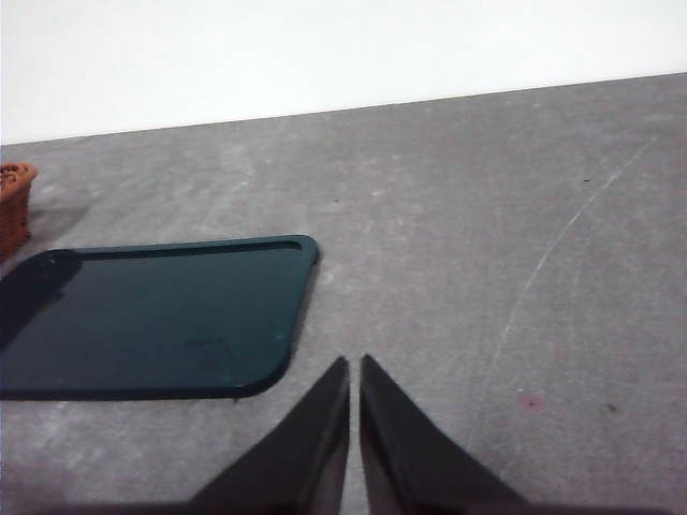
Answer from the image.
| finger-to-dark tray at column 151, row 315 gap | 10.5 inches |
